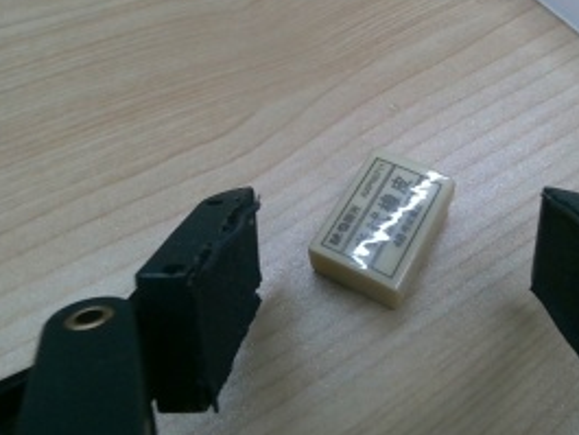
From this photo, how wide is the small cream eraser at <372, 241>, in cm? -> 2.3
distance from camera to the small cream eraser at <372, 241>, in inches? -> 4.1
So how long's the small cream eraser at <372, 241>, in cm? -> 3.3
